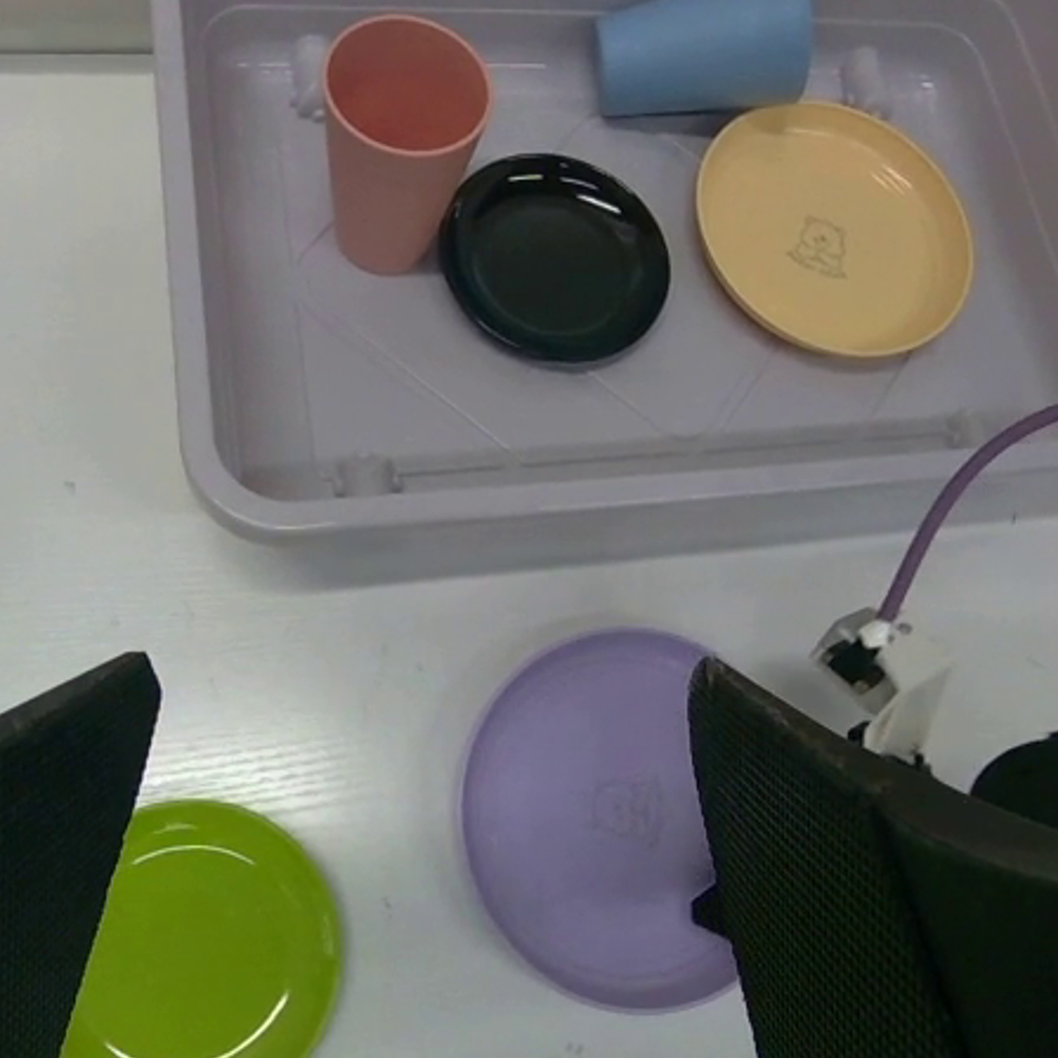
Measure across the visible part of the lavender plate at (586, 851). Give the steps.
Real span ≈ 19.2 cm
Edges: (574, 641), (609, 1008)
Span in pixels = √((609 − 574)² + (1008 − 641)²) = 369 px
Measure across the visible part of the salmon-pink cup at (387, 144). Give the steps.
Real span ≈ 7.7 cm
Edges: (329, 144), (475, 144)
Span in pixels = 475 − 329 = 146 px
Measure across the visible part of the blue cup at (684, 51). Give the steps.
Real span ≈ 13.3 cm
Edges: (598, 56), (810, 46)
Span in pixels = √((810 − 598)² + (56 − 46)²) = 212 px
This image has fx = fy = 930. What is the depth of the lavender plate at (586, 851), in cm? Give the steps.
Depth = focal length × real span / span in pixels = 930 × 19.2 / 369 = 48.4 cm
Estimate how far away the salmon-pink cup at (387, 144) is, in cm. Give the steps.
Depth = focal length × real span / span in pixels = 930 × 7.7 / 146 = 49.0 cm
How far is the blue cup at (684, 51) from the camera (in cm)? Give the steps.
Depth = focal length × real span / span in pixels = 930 × 13.3 / 212 = 58.3 cm
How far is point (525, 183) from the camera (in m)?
0.598
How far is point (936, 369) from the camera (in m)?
0.629
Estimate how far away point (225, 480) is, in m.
0.415
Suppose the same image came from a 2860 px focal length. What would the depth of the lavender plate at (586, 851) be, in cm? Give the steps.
Depth = focal length × real span / span in pixels = 2860 × 19.2 / 369 = 148.8 cm
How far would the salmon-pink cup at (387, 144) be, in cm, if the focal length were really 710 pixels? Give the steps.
Depth = focal length × real span / span in pixels = 710 × 7.7 / 146 = 37.4 cm
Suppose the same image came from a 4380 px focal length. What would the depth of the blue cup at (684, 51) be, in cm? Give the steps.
Depth = focal length × real span / span in pixels = 4380 × 13.3 / 212 = 274.8 cm
